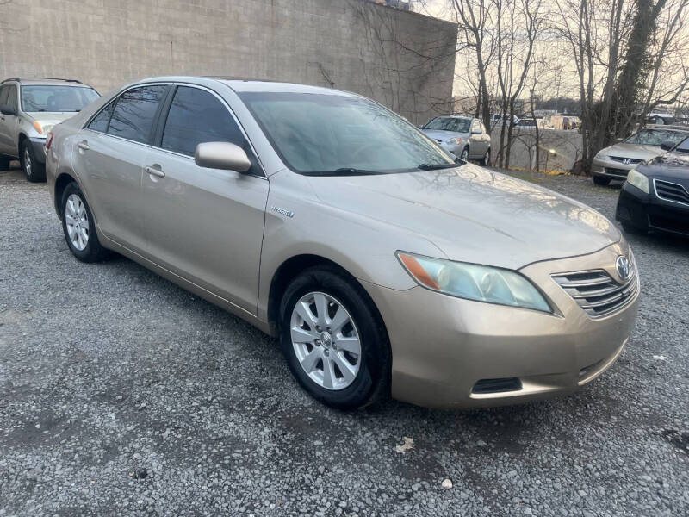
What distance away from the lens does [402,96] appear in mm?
22531

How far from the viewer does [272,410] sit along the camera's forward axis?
111 inches

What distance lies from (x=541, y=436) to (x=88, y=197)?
379cm

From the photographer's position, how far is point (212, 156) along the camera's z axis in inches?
117

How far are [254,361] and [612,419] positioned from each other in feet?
6.57

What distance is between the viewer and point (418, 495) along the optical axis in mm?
2277

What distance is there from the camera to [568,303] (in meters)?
2.37

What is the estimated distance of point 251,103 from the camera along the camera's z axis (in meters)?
3.37

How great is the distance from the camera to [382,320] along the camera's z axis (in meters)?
2.45

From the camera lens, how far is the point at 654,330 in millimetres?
4047

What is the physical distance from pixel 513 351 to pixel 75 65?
48.6 ft

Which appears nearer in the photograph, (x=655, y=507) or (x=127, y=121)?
(x=655, y=507)

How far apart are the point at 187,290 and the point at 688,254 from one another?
567cm

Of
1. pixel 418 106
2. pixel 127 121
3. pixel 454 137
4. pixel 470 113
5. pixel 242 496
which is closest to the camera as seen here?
pixel 242 496

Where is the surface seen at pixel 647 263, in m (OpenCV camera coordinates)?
(3.25, 0.05, 5.92)

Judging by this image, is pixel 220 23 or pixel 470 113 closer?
pixel 220 23

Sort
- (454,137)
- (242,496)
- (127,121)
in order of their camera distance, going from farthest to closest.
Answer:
(454,137) → (127,121) → (242,496)

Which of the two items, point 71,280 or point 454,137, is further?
point 454,137

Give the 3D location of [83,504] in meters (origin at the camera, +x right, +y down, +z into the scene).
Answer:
(-1.01, 0.95, 2.13)

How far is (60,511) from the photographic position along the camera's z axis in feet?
6.87

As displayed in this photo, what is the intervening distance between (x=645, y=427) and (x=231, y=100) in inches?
116

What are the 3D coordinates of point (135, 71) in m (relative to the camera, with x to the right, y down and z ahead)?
(-5.70, -5.11, 15.05)

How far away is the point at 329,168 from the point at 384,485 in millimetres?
1701
